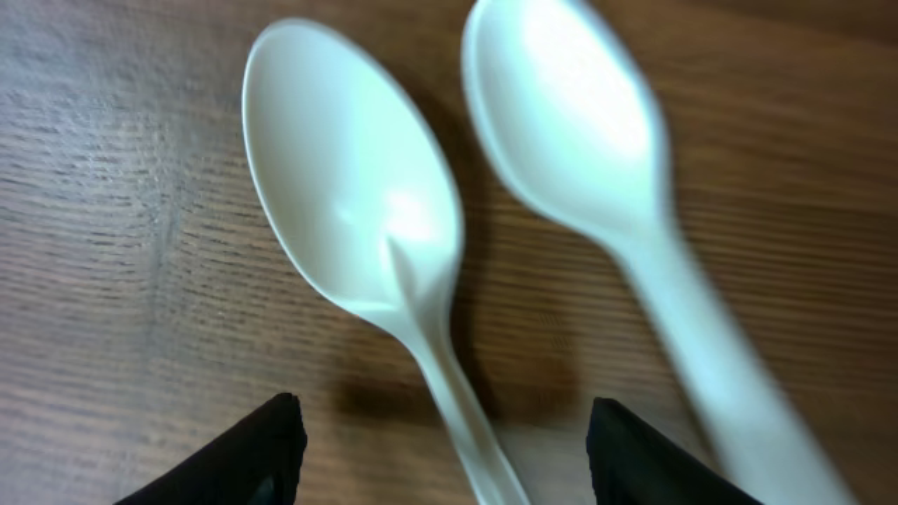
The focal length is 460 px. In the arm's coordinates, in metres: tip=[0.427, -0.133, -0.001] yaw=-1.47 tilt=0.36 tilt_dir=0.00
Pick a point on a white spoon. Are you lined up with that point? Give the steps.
White spoon: pixel (347, 163)
Spot straight below the gripper: (442, 401)
Gap right in the picture ≈ -0.020 m
Gap up in the picture ≈ 0.053 m
Picture right, in the arm's axes = (cos(yaw), sin(yaw)) = (cos(-1.47), sin(-1.47)) = (0.101, -0.995)
Picture up, in the arm's axes = (-sin(yaw), cos(yaw)) = (0.995, 0.101)
Move = gap right * picture right + gap up * picture up = -0.020 * (0.101, -0.995) + 0.053 * (0.995, 0.101) = (0.051, 0.025) m
Goal = tip + move = (0.427, -0.133) + (0.051, 0.025) = (0.478, -0.108) m
Length of the move = sqrt(0.051^2 + 0.025^2) = 0.057 m
Lined up (within 0.02 m)? 0.057 >= 0.02, so no
